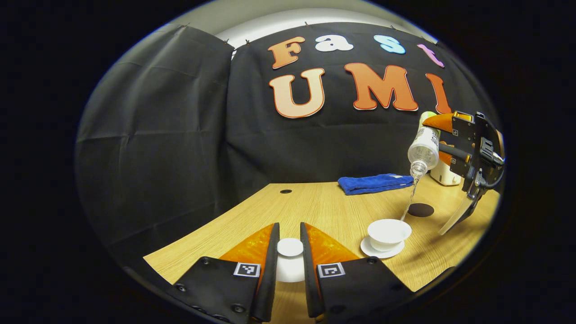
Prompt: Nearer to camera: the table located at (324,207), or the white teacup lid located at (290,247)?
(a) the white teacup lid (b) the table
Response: a

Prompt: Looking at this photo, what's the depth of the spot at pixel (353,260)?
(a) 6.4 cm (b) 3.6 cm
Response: a

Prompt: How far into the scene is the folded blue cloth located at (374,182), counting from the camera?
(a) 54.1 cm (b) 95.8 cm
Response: a

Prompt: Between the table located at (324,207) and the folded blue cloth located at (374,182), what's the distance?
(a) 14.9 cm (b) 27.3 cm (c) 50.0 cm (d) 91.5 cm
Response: b

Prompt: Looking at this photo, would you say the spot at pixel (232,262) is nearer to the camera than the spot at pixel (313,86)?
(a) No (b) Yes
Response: b

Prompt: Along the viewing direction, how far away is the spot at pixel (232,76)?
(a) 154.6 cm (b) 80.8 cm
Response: b

